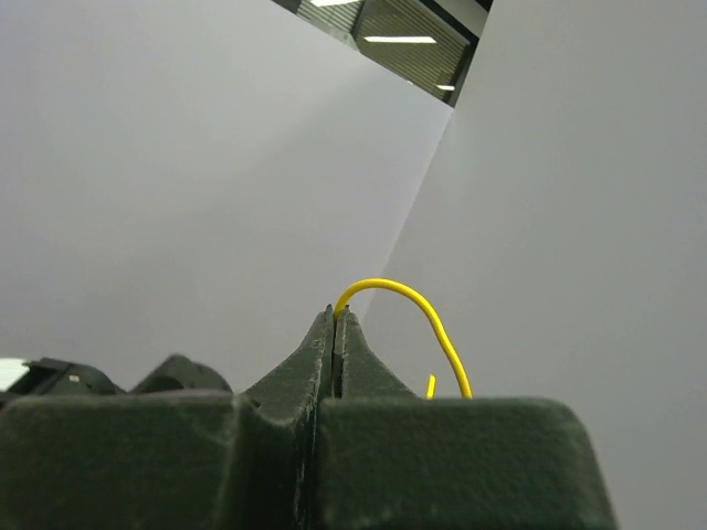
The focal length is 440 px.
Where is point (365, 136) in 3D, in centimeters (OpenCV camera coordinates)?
(1.7, -26.1, 86.4)

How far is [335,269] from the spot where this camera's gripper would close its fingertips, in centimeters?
77.4

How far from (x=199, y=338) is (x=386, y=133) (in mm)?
548

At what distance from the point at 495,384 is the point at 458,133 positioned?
1.665 ft

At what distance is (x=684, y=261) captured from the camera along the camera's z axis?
0.46 metres

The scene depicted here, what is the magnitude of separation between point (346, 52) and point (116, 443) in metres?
0.87

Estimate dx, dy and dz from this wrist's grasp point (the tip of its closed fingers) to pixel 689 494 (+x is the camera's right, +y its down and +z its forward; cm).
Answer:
(32.4, 19.7, 26.1)

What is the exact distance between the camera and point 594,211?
563 mm

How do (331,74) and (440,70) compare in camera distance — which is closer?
(331,74)

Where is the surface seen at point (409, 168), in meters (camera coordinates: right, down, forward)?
(0.114, -0.213, 0.934)

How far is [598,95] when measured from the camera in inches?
23.83

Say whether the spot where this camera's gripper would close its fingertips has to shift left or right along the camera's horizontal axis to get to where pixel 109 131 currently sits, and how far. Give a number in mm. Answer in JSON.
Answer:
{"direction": "left", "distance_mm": 371}

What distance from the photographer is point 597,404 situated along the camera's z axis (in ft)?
1.64

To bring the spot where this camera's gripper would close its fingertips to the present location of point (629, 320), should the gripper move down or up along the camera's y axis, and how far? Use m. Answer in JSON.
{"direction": "down", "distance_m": 0.042}

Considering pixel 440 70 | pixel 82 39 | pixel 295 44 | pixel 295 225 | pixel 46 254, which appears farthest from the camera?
pixel 440 70

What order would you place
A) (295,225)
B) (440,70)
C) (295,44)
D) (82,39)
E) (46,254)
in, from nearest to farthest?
(82,39)
(46,254)
(295,44)
(295,225)
(440,70)

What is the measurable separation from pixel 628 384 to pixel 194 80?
741 millimetres

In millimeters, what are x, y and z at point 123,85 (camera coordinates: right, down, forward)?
(-353, -275, 649)

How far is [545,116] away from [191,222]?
0.61m

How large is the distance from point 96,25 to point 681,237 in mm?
810

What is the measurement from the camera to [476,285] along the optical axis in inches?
28.19

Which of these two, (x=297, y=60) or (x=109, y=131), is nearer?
(x=109, y=131)

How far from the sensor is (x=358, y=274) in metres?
0.95

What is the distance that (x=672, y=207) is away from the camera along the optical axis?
1.578 ft

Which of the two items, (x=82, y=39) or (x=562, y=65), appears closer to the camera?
(x=82, y=39)

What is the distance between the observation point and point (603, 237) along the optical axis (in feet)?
1.78

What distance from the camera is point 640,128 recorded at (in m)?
0.54
